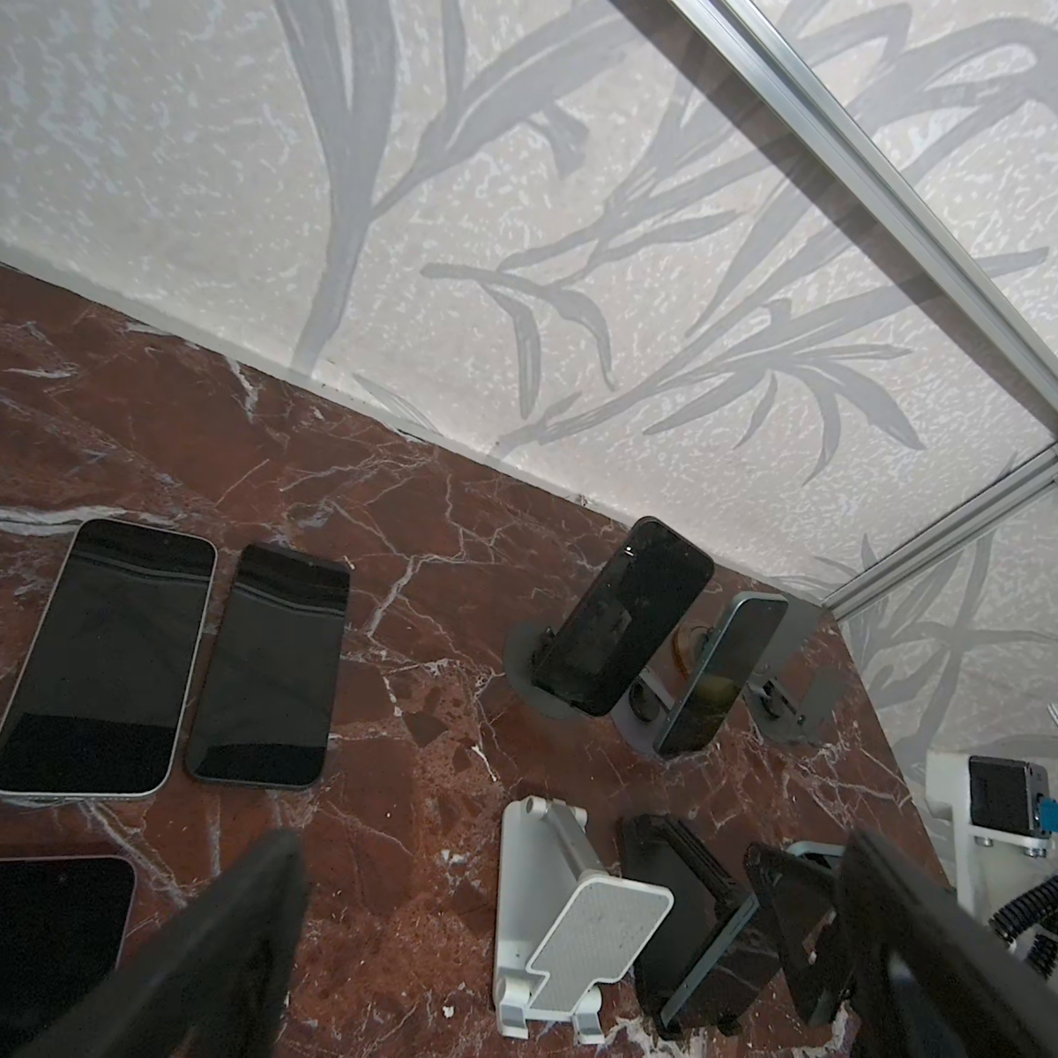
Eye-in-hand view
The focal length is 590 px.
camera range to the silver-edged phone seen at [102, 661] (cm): 31.3
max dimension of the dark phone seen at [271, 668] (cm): 14.2
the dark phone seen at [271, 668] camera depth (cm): 36.2
